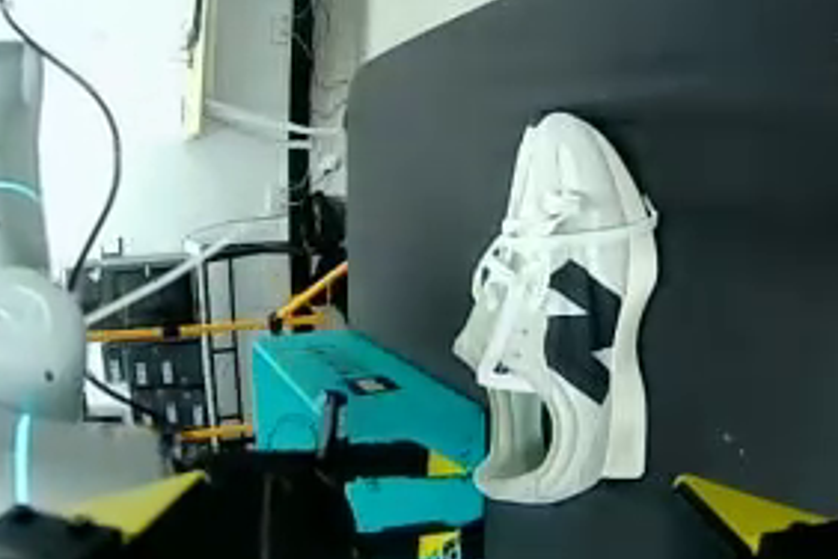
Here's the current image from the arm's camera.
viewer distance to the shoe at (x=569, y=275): 422 millimetres
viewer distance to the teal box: 648 millimetres
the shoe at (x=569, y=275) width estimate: 122 millimetres
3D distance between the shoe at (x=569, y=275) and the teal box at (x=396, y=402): 296 millimetres
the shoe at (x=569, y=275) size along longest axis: 278 millimetres
